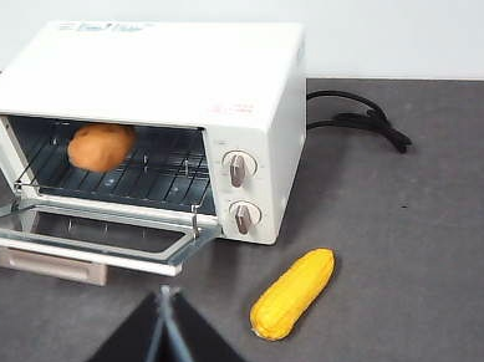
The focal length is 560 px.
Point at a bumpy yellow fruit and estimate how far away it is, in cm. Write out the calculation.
Position in the image: (281, 304)
Endpoints: (277, 279), (309, 304)
Size in pixels = sqrt((309 - 277)^2 + (304 - 279)^2) = 41 px
Actual size: about 4.1 cm
Distance = focal length * actual size / size in pixels = 560 * 4.1 / 41 = 56.0 cm
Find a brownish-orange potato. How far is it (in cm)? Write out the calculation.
Position in the image: (100, 147)
Endpoints: (69, 142), (130, 151)
Size in pixels = sqrt((130 - 69)^2 + (151 - 142)^2) = 62 px
Actual size: about 7.1 cm
Distance = focal length * actual size / size in pixels = 560 * 7.1 / 62 = 64.1 cm
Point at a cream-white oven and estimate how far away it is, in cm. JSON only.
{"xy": [210, 95], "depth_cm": 59.6}
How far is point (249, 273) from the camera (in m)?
0.672
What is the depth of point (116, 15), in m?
0.967
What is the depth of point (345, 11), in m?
0.849
